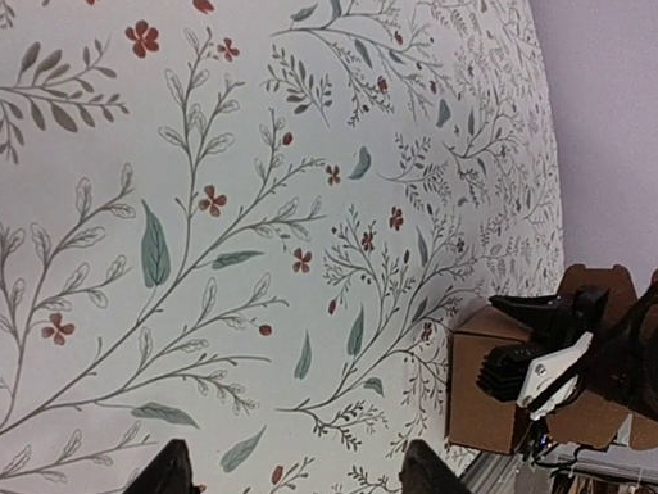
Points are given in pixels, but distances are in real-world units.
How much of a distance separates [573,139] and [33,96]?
822 mm

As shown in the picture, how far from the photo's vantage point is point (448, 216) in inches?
13.99

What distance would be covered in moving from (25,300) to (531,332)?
0.35 metres

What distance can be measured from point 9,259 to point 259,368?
0.13 m

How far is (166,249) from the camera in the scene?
17.3cm

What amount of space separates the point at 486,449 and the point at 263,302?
0.885 ft

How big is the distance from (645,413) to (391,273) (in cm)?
22.5

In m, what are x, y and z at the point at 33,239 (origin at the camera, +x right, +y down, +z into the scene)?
(-0.105, -0.002, 0.132)

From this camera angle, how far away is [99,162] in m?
0.15

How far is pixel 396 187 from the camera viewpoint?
299 mm

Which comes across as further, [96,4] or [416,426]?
[416,426]

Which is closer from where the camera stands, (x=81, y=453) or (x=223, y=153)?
(x=81, y=453)

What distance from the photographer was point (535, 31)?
2.336ft

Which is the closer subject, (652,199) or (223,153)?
(223,153)

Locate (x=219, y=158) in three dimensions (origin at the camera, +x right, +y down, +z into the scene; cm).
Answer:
(-4.9, -4.0, 19.2)

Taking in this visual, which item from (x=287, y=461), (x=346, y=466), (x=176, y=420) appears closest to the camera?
(x=176, y=420)

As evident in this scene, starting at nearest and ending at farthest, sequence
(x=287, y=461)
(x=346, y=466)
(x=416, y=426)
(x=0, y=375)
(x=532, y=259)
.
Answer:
(x=0, y=375)
(x=287, y=461)
(x=346, y=466)
(x=416, y=426)
(x=532, y=259)

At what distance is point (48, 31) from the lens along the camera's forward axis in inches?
5.10

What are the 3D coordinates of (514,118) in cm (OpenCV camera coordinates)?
(23.8, -16.0, 50.7)

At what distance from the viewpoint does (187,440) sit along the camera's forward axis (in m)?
0.18

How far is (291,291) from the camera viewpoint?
226 millimetres

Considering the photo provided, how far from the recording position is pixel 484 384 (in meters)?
0.28

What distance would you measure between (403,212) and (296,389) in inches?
5.67
